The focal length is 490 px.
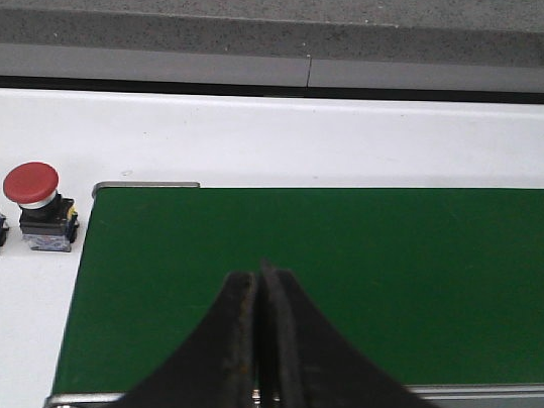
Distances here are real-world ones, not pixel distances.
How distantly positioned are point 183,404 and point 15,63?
543 mm

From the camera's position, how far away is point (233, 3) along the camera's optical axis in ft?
1.574

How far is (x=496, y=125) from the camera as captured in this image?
54.1 cm

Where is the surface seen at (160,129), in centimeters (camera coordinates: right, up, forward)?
(-11.4, 7.6, 50.2)

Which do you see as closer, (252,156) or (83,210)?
(83,210)

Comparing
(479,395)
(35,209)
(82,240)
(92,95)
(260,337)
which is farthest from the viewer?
(92,95)

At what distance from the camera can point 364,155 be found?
501 millimetres

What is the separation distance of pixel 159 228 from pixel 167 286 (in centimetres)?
4.6

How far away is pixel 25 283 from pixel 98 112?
20.1 cm

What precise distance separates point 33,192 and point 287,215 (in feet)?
0.594

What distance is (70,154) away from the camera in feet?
1.546

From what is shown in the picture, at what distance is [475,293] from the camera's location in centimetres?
33.4

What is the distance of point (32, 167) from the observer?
1.186 feet

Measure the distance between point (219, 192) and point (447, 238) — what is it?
16.8cm

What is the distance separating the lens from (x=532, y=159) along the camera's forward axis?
51.3 centimetres

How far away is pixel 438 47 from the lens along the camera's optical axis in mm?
500

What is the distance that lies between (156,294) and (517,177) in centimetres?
37.1

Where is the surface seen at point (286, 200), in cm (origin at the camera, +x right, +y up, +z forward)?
(1.1, 0.3, 37.0)

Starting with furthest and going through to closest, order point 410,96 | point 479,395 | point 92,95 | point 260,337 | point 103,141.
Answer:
point 410,96 > point 92,95 > point 103,141 > point 479,395 > point 260,337

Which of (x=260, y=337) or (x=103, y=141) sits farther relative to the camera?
(x=103, y=141)

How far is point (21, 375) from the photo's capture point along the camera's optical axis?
34.2 cm

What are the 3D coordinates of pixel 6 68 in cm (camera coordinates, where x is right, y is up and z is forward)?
(-28.0, 14.3, 51.4)

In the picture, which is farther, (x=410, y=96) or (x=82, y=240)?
(x=410, y=96)
